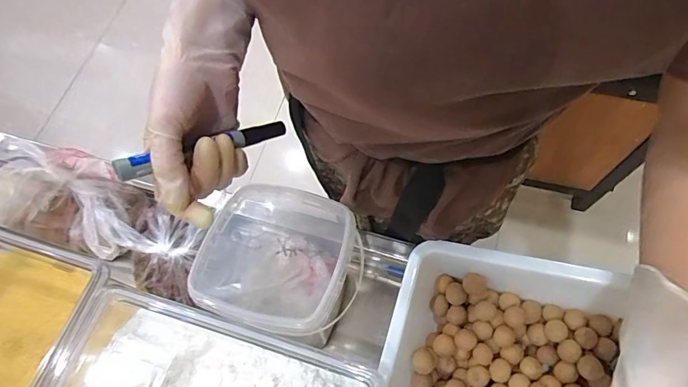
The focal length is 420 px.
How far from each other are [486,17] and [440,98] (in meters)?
0.044

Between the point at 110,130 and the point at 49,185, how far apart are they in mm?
1053

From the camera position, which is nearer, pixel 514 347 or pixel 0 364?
pixel 514 347

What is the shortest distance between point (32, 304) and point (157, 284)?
0.600ft

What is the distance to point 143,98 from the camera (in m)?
1.690

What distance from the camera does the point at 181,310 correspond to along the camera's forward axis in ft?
1.371

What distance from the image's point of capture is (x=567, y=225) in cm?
124.3

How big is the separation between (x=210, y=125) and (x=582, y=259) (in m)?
1.194

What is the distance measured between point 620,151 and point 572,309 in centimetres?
65.2

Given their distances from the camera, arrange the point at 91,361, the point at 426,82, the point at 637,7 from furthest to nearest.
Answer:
1. the point at 91,361
2. the point at 426,82
3. the point at 637,7

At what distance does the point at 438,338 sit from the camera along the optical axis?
17.99 inches

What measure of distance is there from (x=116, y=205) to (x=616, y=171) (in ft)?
3.452

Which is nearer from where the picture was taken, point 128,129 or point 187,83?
point 187,83

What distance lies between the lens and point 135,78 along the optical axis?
172.3 cm

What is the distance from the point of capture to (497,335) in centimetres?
44.4

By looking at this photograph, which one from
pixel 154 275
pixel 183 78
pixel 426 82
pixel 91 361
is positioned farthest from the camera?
pixel 154 275

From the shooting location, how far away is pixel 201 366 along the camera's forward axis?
1.460 feet

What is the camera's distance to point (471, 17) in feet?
0.576

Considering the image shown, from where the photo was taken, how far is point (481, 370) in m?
0.437

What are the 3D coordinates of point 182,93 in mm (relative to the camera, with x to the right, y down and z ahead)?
(-117, -73, 314)

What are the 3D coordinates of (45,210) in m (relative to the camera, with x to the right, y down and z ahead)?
(-0.385, 0.022, 0.566)

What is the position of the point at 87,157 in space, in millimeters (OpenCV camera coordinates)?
(-332, -46, 566)

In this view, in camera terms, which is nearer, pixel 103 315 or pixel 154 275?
pixel 103 315
